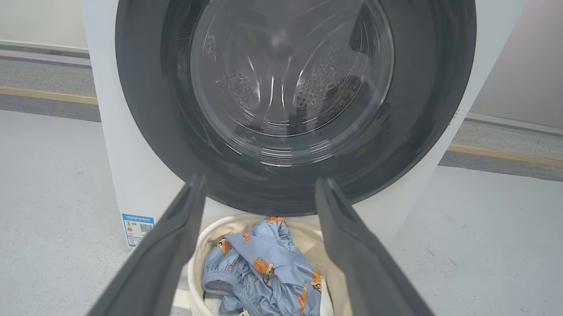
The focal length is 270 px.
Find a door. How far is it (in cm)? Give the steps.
Pixel: (293, 61)
Endpoints: (122, 88), (465, 88)
Size in pixels = 465 − 122 = 343 px
Actual size ≈ 49.3 cm
Distance = focal length × actual size ÷ size in pixels = 270 × 49.3 ÷ 343 = 38.8 cm
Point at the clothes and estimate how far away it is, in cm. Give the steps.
Pixel: (265, 282)
Endpoints: (234, 311), (310, 264)
Size in pixels = √((310 − 234)² + (311 − 264)²) = 89 px
Actual size ≈ 16.1 cm
Distance = focal length × actual size ÷ size in pixels = 270 × 16.1 ÷ 89 = 48.8 cm
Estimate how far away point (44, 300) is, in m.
0.564
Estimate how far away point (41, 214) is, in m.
0.752
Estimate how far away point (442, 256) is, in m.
0.803
